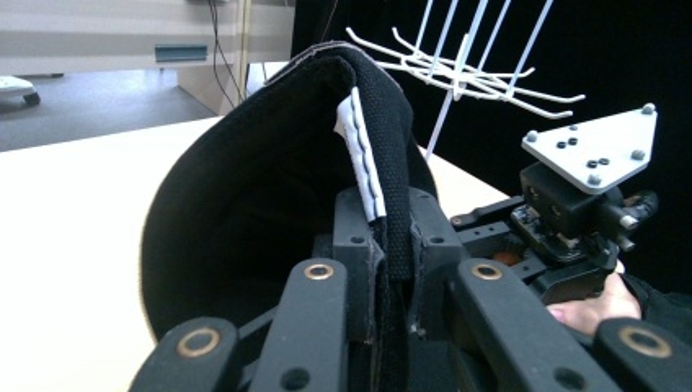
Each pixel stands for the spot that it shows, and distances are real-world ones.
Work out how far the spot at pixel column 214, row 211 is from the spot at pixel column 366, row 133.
Around 83 mm.
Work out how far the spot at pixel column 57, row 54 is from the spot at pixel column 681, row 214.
Around 1787 mm.
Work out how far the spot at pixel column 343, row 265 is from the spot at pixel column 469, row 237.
Around 179 mm.
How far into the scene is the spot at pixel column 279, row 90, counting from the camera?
Around 111 mm.
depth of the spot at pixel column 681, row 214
Around 834 mm.
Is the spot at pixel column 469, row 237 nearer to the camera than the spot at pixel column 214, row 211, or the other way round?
The spot at pixel column 214, row 211.
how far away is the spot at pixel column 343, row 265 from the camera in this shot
Around 73 mm.
